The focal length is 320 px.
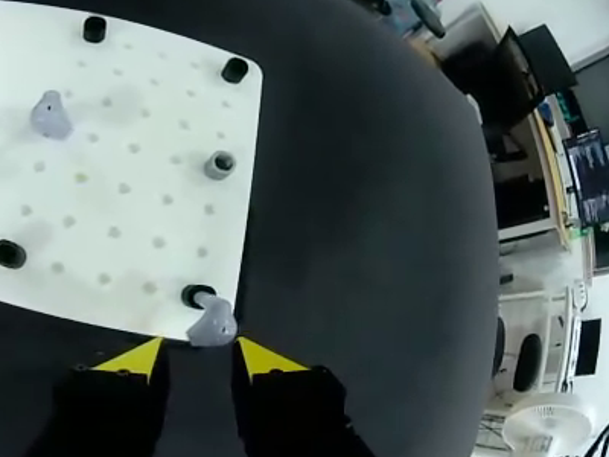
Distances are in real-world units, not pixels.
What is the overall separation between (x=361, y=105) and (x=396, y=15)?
2.138 m

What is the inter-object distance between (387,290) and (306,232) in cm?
7.9

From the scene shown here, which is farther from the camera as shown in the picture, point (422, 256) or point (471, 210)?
point (471, 210)

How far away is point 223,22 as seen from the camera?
0.180m

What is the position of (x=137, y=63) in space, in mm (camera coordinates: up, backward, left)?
(88, -135, 81)

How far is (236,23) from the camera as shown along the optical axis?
186 mm

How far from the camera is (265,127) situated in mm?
180

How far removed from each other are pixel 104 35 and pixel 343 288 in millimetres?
198

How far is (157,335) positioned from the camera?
121mm

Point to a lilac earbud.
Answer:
(212, 322)

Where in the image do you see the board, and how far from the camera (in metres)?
(130, 207), 0.122 metres

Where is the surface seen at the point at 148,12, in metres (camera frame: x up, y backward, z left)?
(0.134, -0.148, 0.085)

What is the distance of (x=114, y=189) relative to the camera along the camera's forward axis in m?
0.119

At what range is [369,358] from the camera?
199 millimetres

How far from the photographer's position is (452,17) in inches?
77.31

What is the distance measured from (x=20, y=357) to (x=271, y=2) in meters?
0.286

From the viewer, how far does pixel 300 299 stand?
0.173m

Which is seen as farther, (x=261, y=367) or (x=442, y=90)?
(x=442, y=90)

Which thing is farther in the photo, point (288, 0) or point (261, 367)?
point (288, 0)
